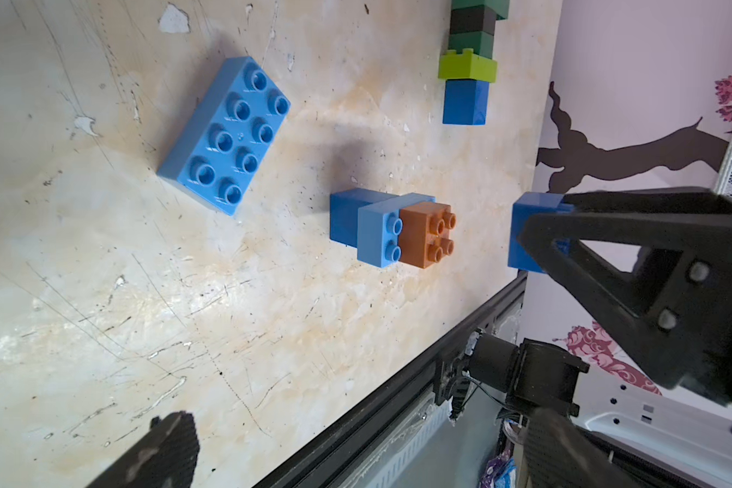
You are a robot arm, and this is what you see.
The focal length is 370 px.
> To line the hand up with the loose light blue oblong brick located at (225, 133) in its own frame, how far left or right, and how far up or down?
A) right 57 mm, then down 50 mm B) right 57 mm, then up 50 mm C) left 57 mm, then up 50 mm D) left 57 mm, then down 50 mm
C)
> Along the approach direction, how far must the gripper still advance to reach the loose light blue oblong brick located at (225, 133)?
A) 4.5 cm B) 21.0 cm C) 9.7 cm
C)
